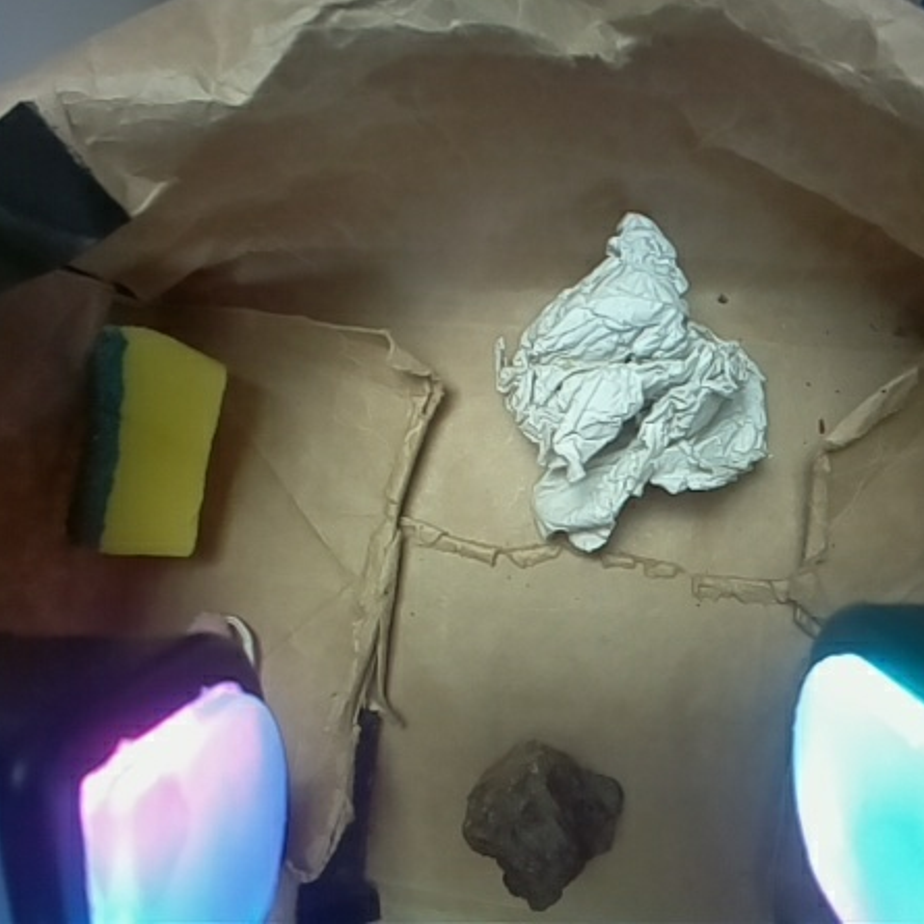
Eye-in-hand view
Q: What's the grasp width for the yellow sponge in mm?
A: 29 millimetres
Q: Distance, the white paper located at (634, 387) to the brown paper bin located at (495, 50) in mm?
A: 70 millimetres
Q: How much distance separates the camera from the brown paper bin in mm?
A: 114 millimetres
